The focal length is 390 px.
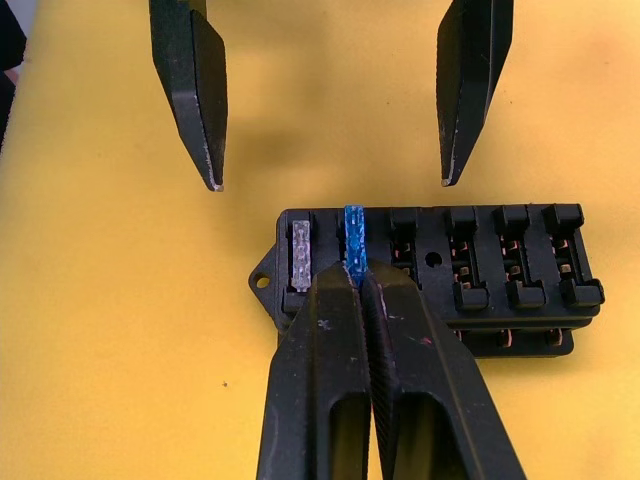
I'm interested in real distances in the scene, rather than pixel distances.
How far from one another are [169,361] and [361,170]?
0.091m

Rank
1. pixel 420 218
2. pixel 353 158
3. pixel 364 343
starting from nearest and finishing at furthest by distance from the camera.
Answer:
pixel 364 343 → pixel 420 218 → pixel 353 158

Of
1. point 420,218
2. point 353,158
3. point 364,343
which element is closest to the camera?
point 364,343

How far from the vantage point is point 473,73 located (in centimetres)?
10.8

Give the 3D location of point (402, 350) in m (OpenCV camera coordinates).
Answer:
(0.014, 0.018, 0.063)

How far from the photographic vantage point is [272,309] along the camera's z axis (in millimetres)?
114

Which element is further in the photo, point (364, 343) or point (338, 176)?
point (338, 176)

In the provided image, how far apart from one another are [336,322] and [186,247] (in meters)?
0.084

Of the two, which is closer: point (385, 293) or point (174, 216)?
point (385, 293)

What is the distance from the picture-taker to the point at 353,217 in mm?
105

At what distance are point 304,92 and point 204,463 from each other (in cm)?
13.4

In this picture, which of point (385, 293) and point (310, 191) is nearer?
point (385, 293)

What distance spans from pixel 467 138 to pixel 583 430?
8.9 cm

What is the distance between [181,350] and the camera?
0.401 ft

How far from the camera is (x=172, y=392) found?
0.117 m

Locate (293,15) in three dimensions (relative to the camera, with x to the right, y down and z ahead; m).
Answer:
(-0.011, -0.100, 0.176)

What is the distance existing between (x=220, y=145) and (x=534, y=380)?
11.7cm

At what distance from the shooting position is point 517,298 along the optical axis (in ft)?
0.312

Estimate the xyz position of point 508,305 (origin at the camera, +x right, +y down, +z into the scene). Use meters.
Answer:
(0.049, 0.017, 0.098)

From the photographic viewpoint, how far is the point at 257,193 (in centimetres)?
14.0

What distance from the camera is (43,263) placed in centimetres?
13.5

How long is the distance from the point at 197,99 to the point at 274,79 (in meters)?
0.065

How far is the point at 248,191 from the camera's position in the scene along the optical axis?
0.141 meters
